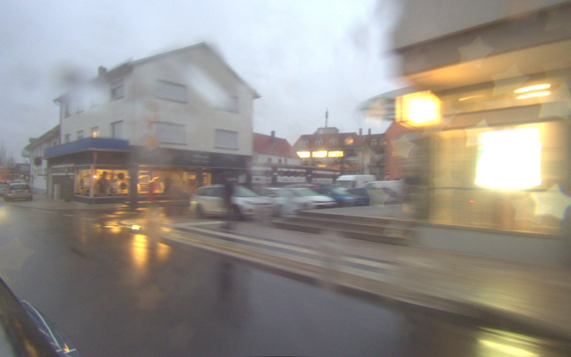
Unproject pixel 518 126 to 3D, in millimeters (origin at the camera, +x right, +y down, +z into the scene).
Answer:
(4824, -1015, 6039)

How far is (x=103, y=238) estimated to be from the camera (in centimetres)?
2173

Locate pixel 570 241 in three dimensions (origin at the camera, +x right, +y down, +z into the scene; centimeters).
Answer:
(514, 111, 527)

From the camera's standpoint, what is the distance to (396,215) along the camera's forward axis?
26.6ft

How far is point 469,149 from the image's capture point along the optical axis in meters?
6.37

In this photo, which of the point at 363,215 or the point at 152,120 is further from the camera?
the point at 152,120

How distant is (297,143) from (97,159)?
200ft

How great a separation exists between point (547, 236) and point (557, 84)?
2875 mm

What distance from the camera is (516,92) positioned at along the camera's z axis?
20.3 ft

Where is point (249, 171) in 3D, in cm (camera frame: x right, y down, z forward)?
(-303, -56, 2815)

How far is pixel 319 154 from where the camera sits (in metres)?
77.1

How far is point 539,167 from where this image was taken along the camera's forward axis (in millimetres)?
5861

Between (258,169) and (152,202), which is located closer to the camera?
(152,202)

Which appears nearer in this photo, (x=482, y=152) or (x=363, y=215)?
(x=482, y=152)

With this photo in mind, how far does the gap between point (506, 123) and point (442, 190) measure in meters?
1.78

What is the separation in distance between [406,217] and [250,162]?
22.0 metres

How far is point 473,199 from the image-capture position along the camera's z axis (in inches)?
251

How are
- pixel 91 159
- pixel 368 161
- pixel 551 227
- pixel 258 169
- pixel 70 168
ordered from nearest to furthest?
pixel 551 227, pixel 91 159, pixel 70 168, pixel 258 169, pixel 368 161

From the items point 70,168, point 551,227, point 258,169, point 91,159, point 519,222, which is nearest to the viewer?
point 551,227

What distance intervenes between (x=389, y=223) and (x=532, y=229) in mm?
3031

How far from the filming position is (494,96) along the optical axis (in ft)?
20.7

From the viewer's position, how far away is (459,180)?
21.4 feet

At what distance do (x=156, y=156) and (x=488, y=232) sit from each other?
2167 centimetres
